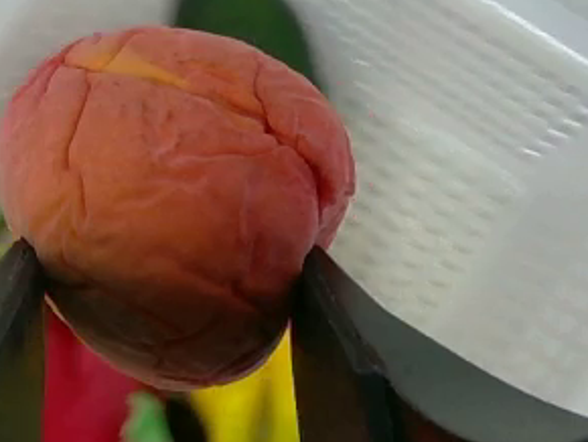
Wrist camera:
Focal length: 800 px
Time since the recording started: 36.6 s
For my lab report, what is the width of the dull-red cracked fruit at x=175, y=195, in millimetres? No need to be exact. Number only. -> 57
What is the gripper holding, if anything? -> It is holding a round, wrinkled, orange-red object that looks like a fruit.
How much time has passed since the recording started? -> 36.6 seconds have passed since the recording started.
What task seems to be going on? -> The gripper seems to be picking up an item or placing it by a white tray.
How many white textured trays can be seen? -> There is one white textured tray.
